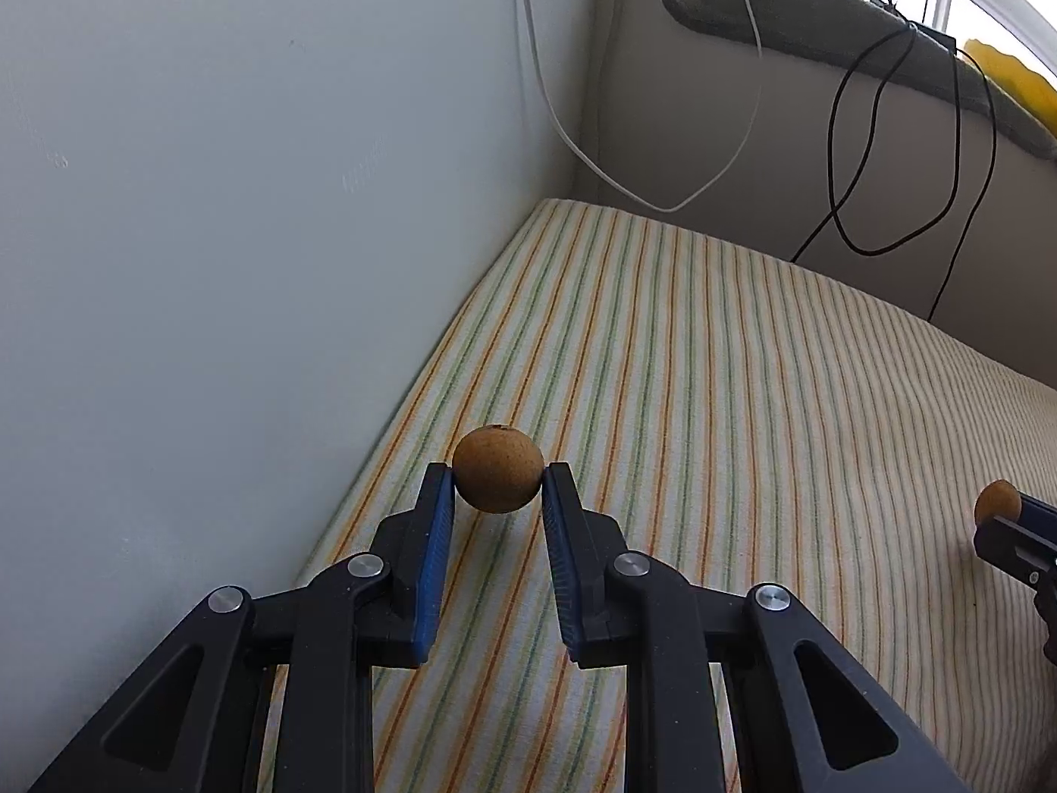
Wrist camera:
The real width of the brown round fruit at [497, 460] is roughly 0.9 inches.
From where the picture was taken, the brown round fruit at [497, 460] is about 4.4 inches away.
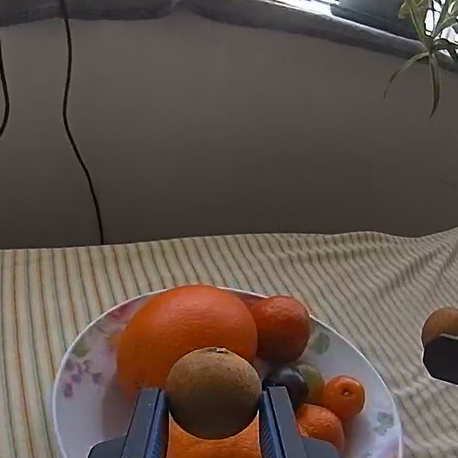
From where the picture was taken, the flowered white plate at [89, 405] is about 8.9 inches away.
